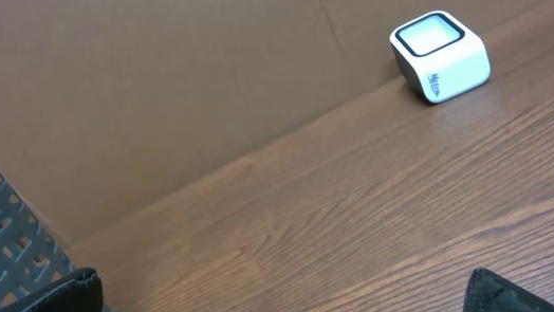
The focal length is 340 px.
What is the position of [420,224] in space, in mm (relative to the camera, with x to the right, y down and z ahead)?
(133, 64, 316)

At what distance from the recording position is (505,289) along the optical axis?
2.97 inches

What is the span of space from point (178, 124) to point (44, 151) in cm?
24.9

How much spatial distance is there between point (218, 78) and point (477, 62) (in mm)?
393

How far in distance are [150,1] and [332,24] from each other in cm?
29.4

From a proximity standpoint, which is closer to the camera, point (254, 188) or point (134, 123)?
point (254, 188)

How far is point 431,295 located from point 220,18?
494 millimetres

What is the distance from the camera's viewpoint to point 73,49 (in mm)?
559

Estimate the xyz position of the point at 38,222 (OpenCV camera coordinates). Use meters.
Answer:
(-0.194, 0.054, 0.277)

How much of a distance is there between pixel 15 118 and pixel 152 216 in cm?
29.0

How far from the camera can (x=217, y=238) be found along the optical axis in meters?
0.46

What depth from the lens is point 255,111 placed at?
0.62 metres

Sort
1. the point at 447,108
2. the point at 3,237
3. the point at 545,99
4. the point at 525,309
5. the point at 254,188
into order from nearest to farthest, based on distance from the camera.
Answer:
the point at 525,309 → the point at 3,237 → the point at 545,99 → the point at 447,108 → the point at 254,188

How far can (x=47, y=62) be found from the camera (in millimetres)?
564

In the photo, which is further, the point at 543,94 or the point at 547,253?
the point at 543,94

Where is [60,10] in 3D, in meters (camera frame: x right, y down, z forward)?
(-0.335, -0.226, 0.535)

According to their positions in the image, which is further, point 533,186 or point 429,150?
point 429,150

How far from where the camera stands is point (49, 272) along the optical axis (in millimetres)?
264

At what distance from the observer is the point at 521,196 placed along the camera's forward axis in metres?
0.29

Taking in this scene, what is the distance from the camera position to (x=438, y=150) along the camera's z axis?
15.41 inches

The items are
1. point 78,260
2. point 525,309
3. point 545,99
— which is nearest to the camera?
point 525,309

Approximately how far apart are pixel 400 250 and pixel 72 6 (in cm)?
57.9

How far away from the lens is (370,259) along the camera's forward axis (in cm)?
30.9
